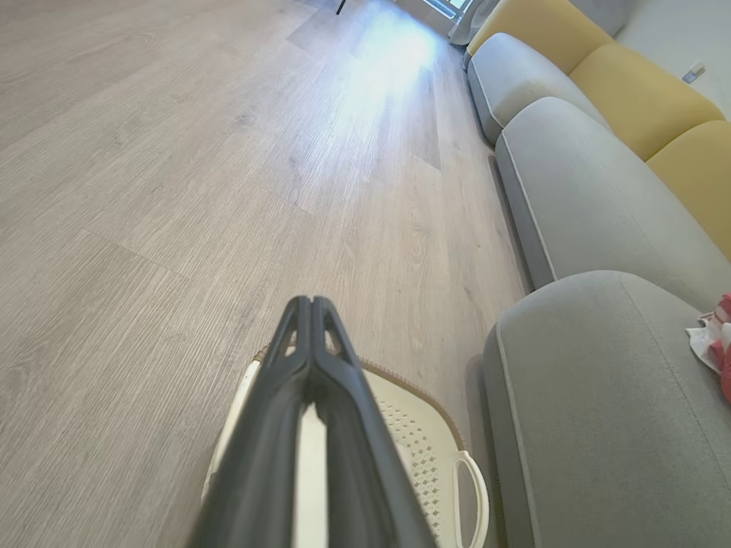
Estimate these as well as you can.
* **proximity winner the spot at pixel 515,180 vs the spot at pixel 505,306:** The spot at pixel 505,306.
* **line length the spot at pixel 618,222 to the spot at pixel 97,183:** 115.7 cm.
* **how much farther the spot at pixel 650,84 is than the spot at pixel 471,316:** 93.6 cm.
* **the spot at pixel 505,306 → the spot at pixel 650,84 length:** 164.9 cm.
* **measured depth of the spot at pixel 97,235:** 53.4 cm.
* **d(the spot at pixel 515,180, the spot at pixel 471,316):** 73.3 cm.
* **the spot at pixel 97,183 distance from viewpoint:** 58.7 cm.
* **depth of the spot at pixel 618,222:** 97.7 cm.
